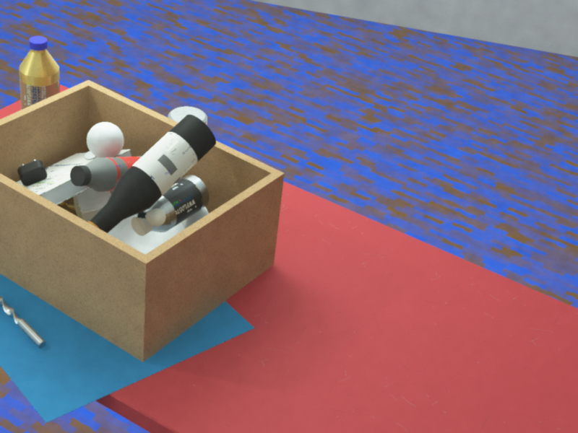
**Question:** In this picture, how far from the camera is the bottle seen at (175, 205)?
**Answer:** 1.51 m.

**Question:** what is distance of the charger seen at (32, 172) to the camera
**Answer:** 1.56 m.

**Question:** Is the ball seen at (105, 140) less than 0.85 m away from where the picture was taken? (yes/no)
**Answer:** No.

